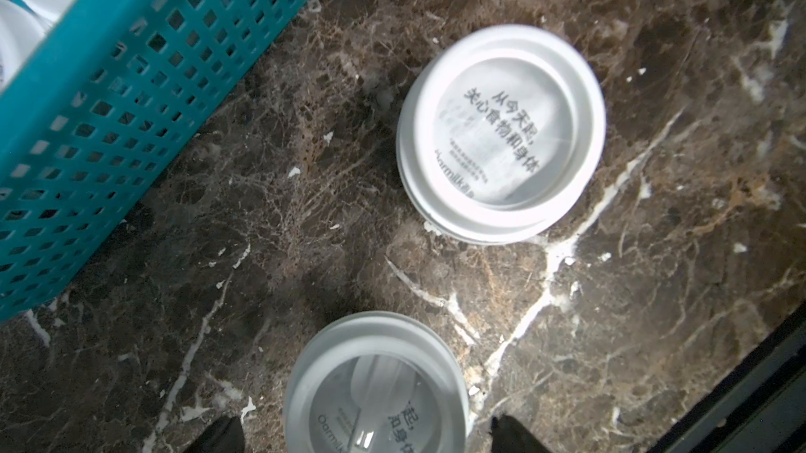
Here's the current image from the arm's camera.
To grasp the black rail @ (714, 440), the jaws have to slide right.
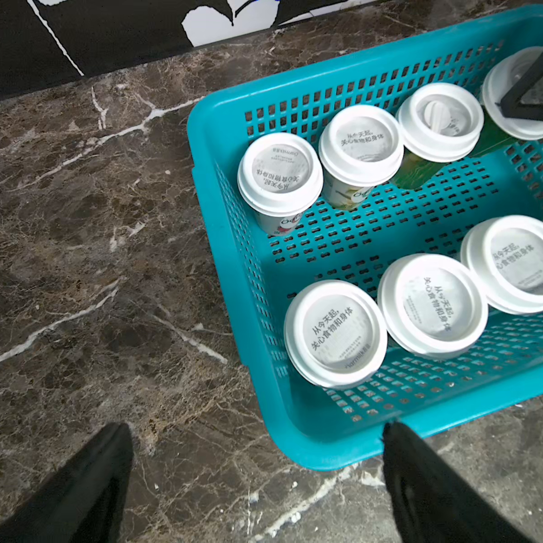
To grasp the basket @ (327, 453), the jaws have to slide right.
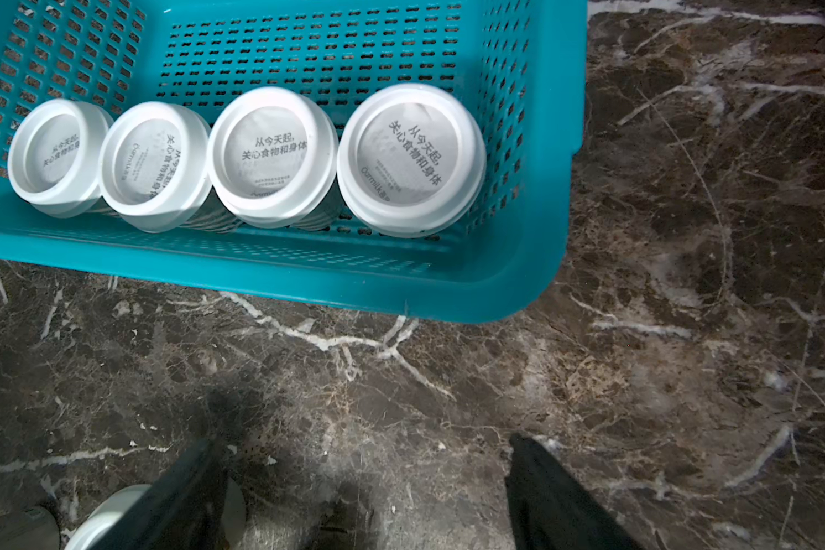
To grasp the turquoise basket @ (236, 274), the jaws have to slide left.
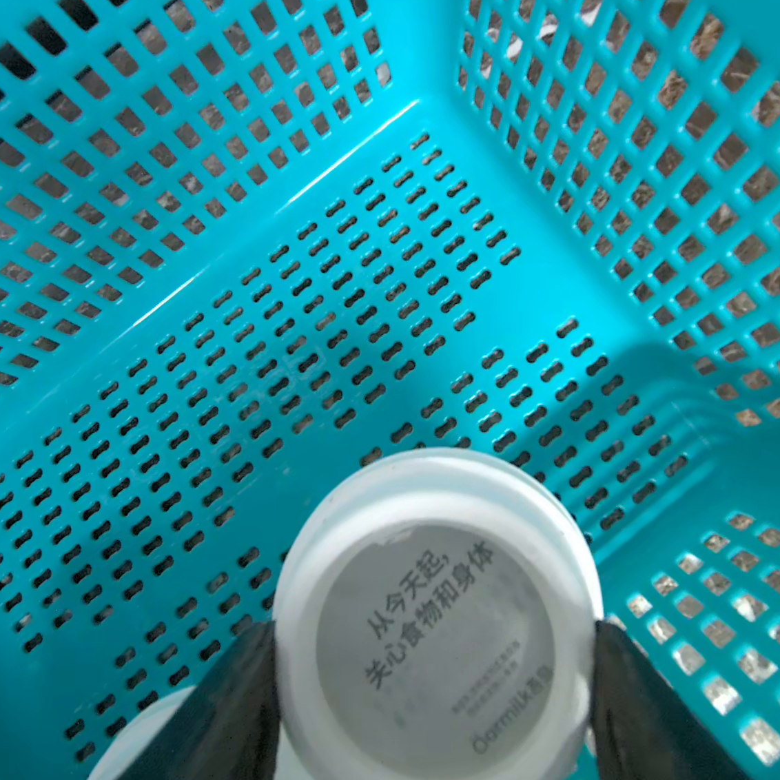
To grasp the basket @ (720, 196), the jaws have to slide right.
